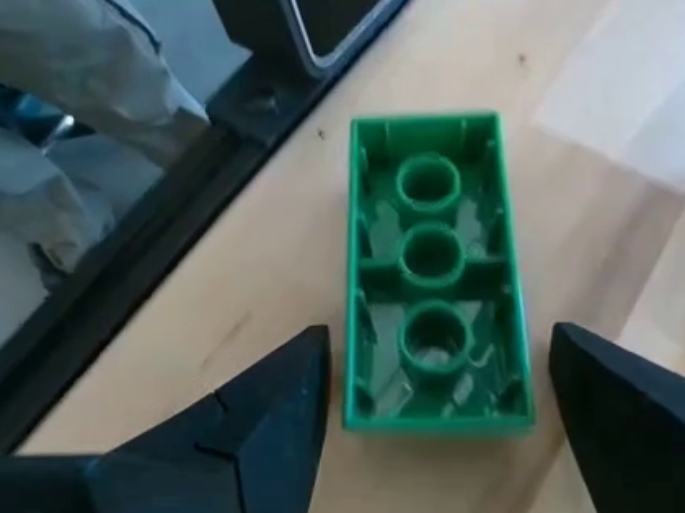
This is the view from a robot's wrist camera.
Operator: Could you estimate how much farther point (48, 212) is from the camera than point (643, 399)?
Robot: ~80.2 centimetres
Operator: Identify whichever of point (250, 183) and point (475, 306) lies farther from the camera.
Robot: point (250, 183)
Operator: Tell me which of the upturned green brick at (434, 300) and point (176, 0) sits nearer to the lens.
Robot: the upturned green brick at (434, 300)
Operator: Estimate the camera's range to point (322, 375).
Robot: ~9.5 centimetres
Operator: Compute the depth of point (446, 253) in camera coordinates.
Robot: ~10.5 centimetres
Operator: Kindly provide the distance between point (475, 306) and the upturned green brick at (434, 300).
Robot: ~0.9 centimetres
